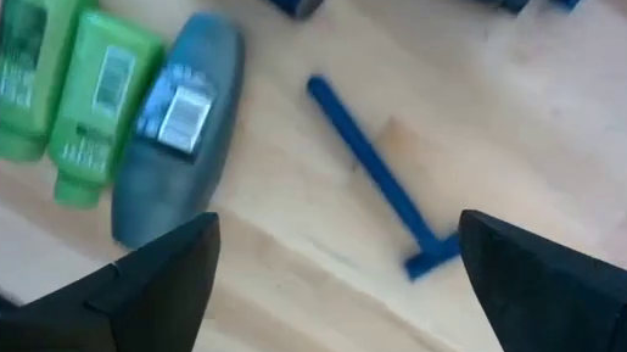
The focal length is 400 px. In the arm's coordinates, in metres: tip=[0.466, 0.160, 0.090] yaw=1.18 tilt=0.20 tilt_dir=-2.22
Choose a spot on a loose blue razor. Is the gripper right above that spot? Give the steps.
Loose blue razor: pixel (385, 180)
Where the gripper would land: (367, 154)
Error right in the image ≈ 0.009 m
Error up in the image ≈ -0.012 m
Image right, in the arm's axes = (cos(yaw), sin(yaw)) = (cos(1.18), sin(1.18)) = (0.381, 0.925)
Image up, in the arm's axes = (-sin(yaw), cos(yaw)) = (-0.925, 0.381)
Move = error right × image right + error up × image up = 0.009 × (0.381, 0.925) + (-0.012) × (-0.925, 0.381) = (0.015, 0.004) m
Goal = tip + move = (0.466, 0.160) + (0.015, 0.004) = (0.481, 0.164) m
Distance to move = √(0.015² + 0.004²) = 0.016 m
Lined up (within 0.02 m)? 0.016 < 0.02, so yes
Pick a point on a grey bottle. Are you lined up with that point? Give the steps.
Grey bottle: pixel (171, 126)
Where the gripper would land: (367, 154)
Error right in the image ≈ -0.085 m
Error up in the image ≈ 0.015 m
Image right, in the arm's axes = (cos(yaw), sin(yaw)) = (cos(1.18), sin(1.18)) = (0.381, 0.925)
Image up, in the arm's axes = (-sin(yaw), cos(yaw)) = (-0.925, 0.381)
Move = error right × image right + error up × image up = -0.085 × (0.381, 0.925) + 0.015 × (-0.925, 0.381) = (-0.046, -0.073) m
Goal = tip + move = (0.466, 0.160) + (-0.046, -0.073) = (0.420, 0.087) m
Distance to move = √((-0.046)² + (-0.073)²) = 0.086 m
Lined up (within 0.02 m)? 0.086 ≥ 0.02, so no
